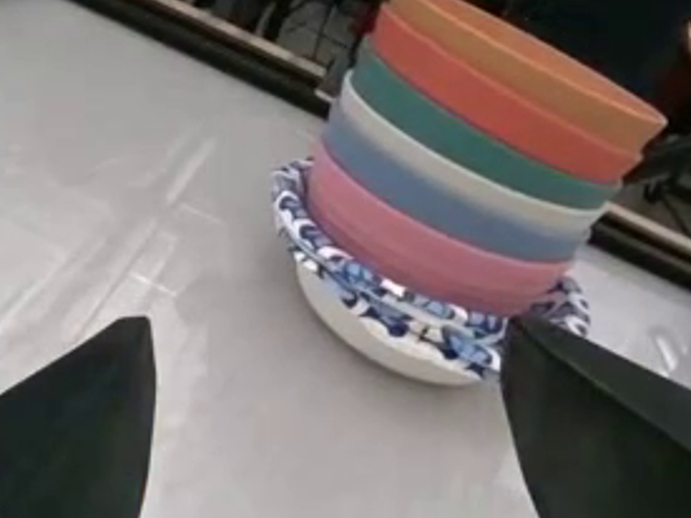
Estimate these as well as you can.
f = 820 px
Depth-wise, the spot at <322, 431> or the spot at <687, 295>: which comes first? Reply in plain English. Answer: The nearer one is the spot at <322, 431>.
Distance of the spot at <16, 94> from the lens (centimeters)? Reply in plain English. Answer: 52.6 centimeters, roughly.
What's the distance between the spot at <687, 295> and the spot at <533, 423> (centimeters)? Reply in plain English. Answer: Around 70.3 centimeters.
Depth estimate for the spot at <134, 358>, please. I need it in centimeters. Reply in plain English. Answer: 9.2 centimeters.
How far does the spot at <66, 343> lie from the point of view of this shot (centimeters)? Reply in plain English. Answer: The depth is 33.9 centimeters.
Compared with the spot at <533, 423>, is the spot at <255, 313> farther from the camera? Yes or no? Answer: Yes.
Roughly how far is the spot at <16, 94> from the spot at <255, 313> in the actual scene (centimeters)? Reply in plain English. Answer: Roughly 24.7 centimeters in a straight line.
